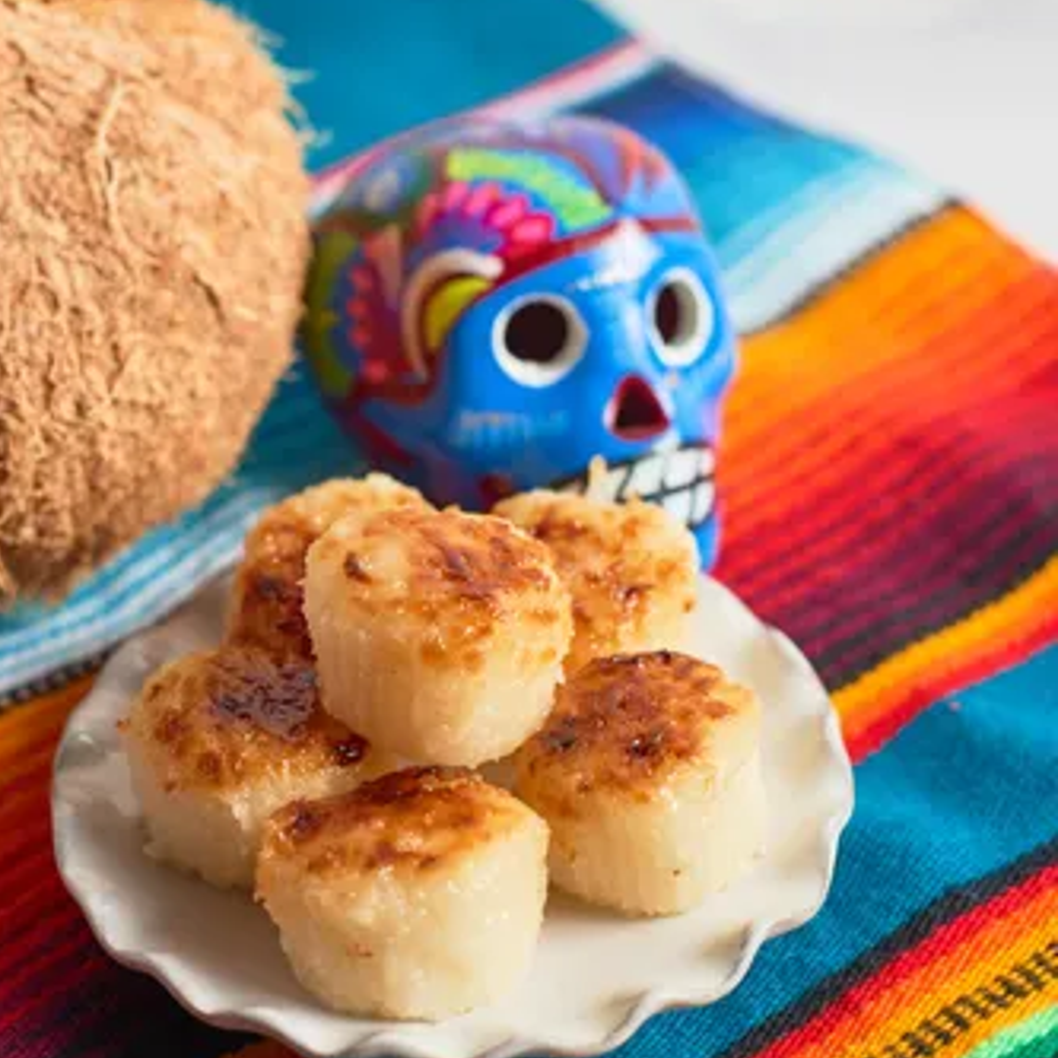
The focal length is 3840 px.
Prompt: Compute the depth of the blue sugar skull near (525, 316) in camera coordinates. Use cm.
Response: The depth is 86.5cm.

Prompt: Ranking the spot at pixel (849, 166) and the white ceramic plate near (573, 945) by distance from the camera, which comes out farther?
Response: The spot at pixel (849, 166) is the farther one.

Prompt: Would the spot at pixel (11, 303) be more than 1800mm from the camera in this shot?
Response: No.

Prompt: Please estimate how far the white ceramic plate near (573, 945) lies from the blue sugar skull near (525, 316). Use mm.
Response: About 183mm, straight-line.

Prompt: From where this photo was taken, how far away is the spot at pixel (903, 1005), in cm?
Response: About 74.9cm from the camera.

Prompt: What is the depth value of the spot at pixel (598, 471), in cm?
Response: Approximately 85.1cm.

